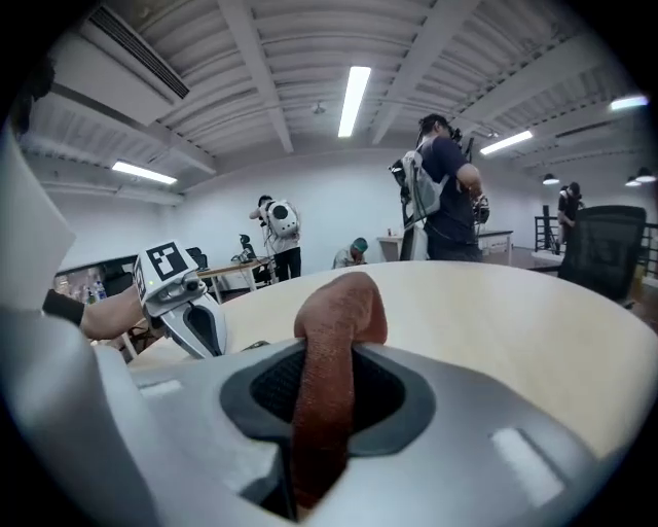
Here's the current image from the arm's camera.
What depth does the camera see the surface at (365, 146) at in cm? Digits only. 292
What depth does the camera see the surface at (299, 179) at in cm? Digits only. 300
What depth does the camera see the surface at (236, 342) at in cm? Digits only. 25
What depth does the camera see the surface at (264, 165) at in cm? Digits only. 289
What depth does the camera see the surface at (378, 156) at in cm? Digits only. 298
